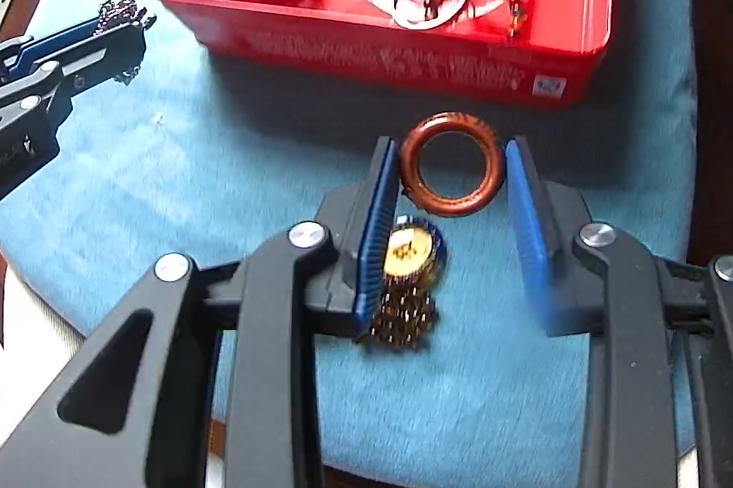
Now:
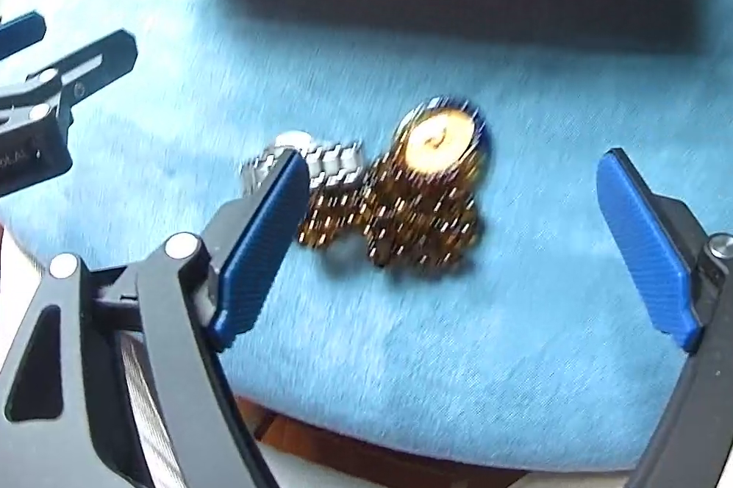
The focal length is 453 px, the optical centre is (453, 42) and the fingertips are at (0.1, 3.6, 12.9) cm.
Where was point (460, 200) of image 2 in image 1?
[420, 297]
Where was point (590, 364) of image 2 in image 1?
[517, 421]
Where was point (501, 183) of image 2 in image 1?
[452, 286]
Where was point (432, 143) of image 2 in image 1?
[399, 253]
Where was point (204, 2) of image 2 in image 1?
[206, 105]
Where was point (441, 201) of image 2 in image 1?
[405, 297]
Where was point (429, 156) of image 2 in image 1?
[397, 262]
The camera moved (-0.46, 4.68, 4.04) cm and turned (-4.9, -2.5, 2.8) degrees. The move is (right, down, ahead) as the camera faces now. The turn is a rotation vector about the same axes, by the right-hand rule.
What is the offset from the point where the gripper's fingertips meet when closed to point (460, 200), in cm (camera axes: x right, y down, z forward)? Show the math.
Same point in image 1: (420, 297)
Lens distortion: too large to triangulate
Depth: about 15.8 cm
Right of the camera: about 0.3 cm
Down from the camera: about 5.7 cm
From the fingertips = (right, down, depth) - fingertips = (0.3, 5.7, 15.8) - (0.1, 3.6, 12.9) = (0.2, 2.1, 2.9) cm
If I closed now, would that point be between the fingertips? no
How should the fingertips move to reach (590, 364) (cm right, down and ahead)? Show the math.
Same point in image 1: (517, 421)
Lens distortion: too large to triangulate
Depth: about 13.1 cm
Right of the camera: about 5.1 cm
Down from the camera: about 11.9 cm
From the fingertips = (right, down, depth) - fingertips = (5.1, 11.9, 13.1) - (0.1, 3.6, 12.9) = (5.0, 8.3, 0.2) cm
If I closed now, would that point be between the fingertips? no
